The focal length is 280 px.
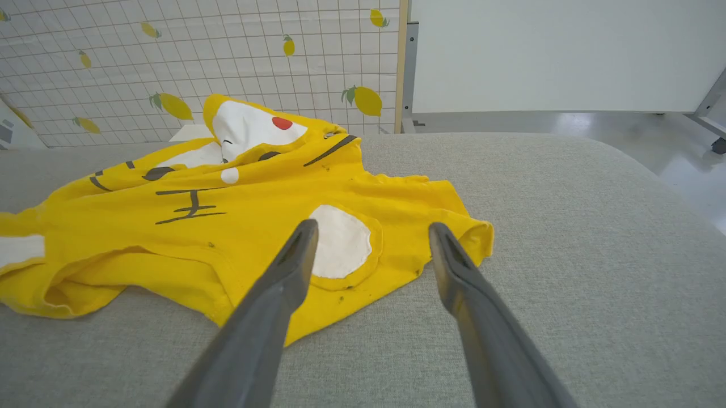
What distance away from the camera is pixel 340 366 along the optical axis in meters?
0.16

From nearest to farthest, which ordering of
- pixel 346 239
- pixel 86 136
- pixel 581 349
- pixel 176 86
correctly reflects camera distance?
pixel 581 349, pixel 346 239, pixel 176 86, pixel 86 136

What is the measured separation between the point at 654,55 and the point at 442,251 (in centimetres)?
130.2

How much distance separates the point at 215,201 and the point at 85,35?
2.851 feet

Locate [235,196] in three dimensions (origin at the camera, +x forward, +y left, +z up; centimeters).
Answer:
(25.5, 11.6, 0.6)

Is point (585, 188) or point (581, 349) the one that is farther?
point (585, 188)

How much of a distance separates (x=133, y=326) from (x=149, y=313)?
0.01m

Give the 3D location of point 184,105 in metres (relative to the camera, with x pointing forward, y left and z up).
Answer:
(0.833, 0.538, 0.297)

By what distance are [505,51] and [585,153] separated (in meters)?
0.71

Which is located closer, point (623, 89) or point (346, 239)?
point (346, 239)

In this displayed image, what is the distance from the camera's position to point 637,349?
161 mm

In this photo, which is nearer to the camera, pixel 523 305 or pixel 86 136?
pixel 523 305

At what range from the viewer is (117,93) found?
808mm

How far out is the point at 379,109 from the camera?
0.83m

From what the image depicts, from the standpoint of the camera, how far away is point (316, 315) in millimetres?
179

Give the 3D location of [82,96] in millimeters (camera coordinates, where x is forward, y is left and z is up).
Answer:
(812, 856, 327)

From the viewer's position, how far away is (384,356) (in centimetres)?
16.0

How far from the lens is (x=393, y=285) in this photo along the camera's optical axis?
0.20 metres

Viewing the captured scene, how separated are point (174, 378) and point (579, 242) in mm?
298

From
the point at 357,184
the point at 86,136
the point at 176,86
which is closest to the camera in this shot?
the point at 357,184

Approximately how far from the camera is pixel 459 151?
0.33m

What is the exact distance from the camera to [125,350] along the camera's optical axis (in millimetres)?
167

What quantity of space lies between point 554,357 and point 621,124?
1297 mm
